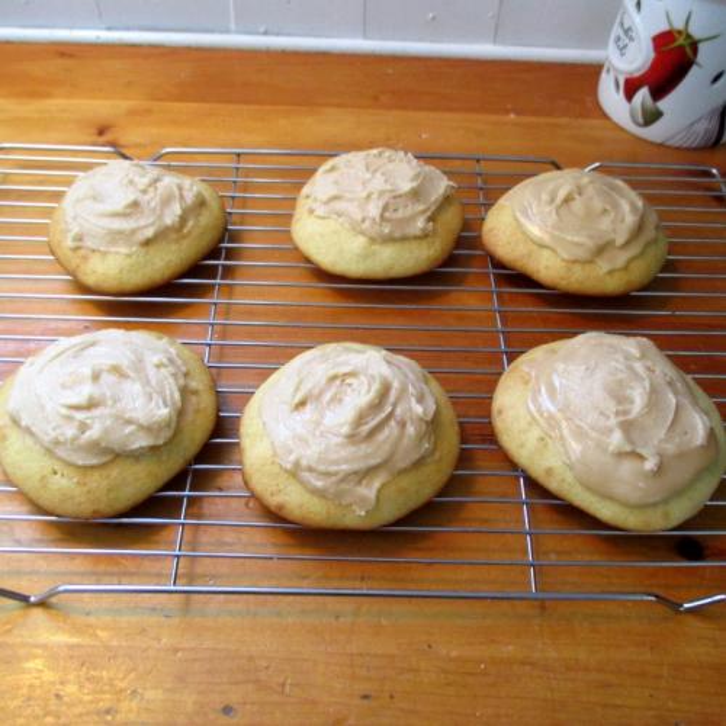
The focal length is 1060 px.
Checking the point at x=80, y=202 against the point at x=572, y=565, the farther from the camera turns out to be the point at x=80, y=202.
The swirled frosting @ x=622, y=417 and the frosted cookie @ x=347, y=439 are 12 centimetres apart.
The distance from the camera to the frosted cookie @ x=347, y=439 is 44 centimetres.
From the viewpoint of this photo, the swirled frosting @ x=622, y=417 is 44 centimetres away.
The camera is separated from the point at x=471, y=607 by 43 centimetres.
